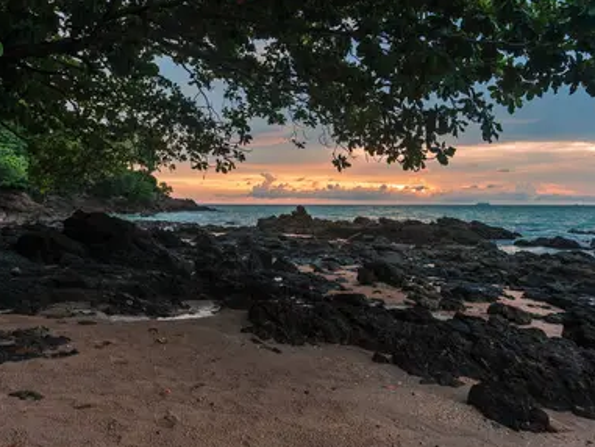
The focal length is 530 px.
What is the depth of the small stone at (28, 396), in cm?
421.1
